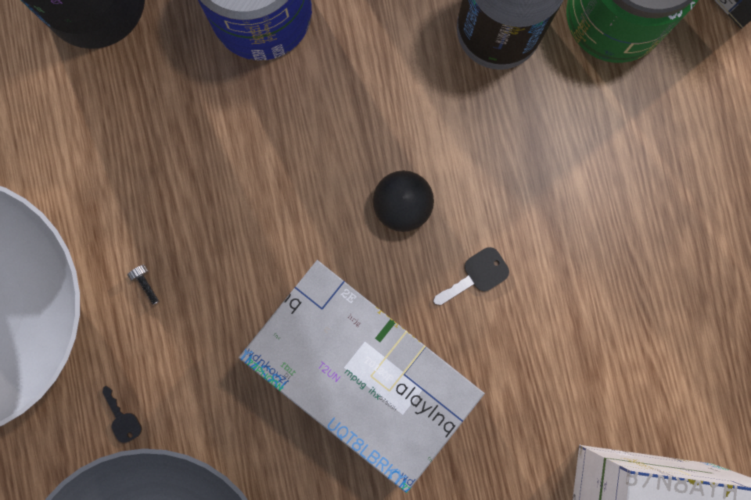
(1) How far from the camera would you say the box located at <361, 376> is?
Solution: 713 mm
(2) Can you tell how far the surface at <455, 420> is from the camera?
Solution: 711 mm
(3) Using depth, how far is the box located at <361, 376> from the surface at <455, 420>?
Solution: 67 mm
